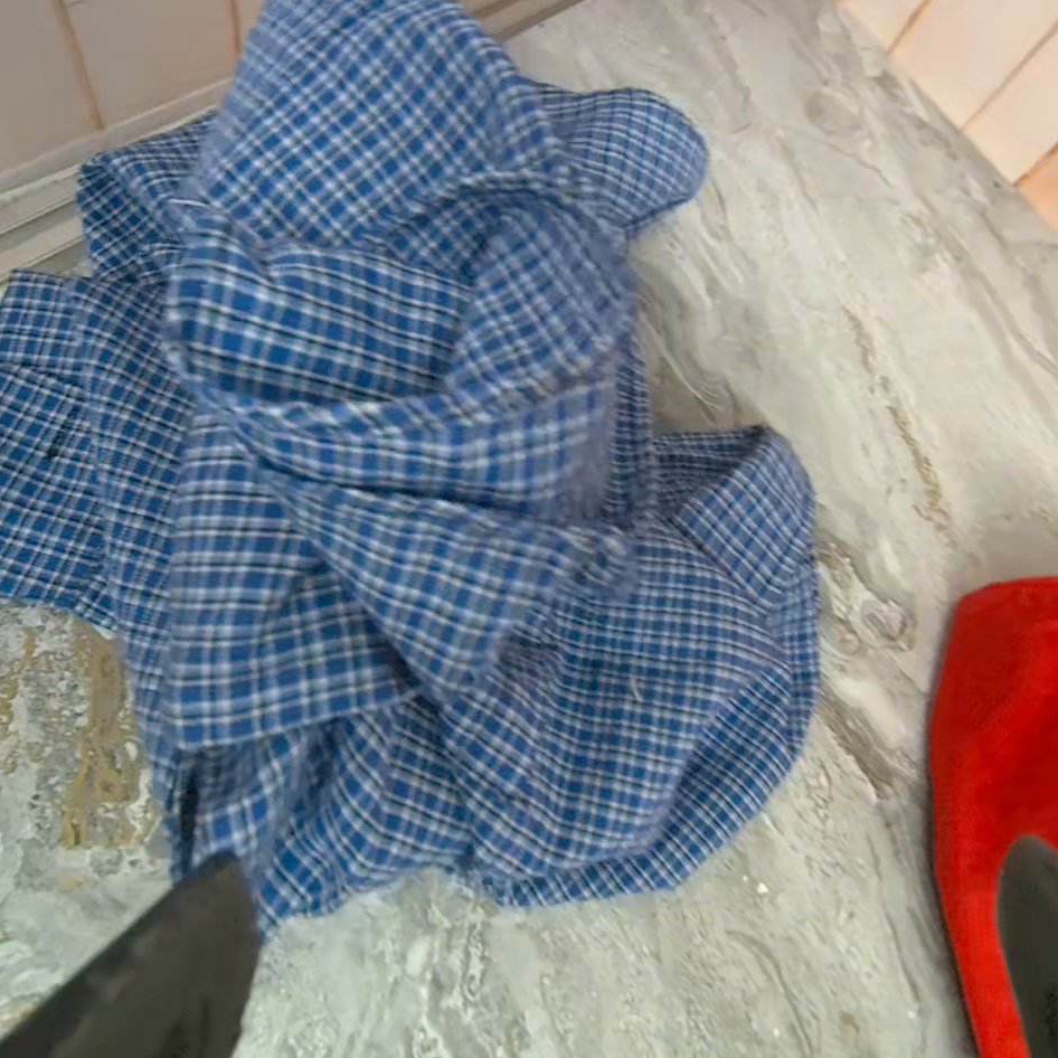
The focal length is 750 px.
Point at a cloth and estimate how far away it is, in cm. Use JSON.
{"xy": [299, 444], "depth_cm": 14.3}
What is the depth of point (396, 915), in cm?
23.6
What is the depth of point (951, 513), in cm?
36.5
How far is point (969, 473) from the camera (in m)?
0.378
